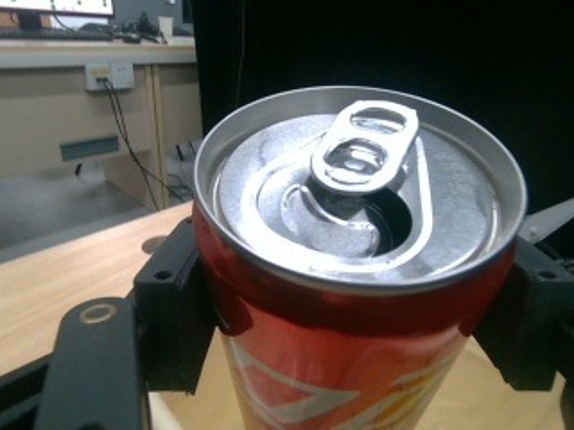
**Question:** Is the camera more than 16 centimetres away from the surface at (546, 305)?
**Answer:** No

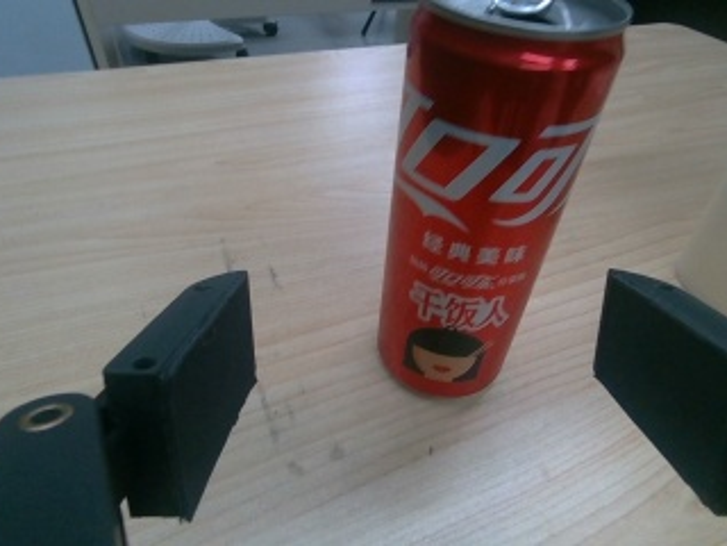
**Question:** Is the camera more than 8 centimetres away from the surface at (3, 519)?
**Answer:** No

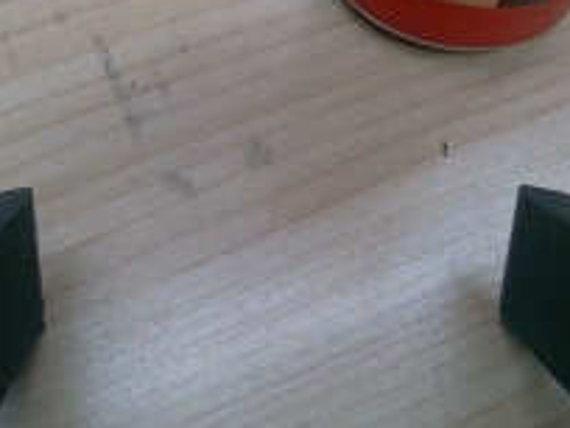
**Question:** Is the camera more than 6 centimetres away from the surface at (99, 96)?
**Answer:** Yes

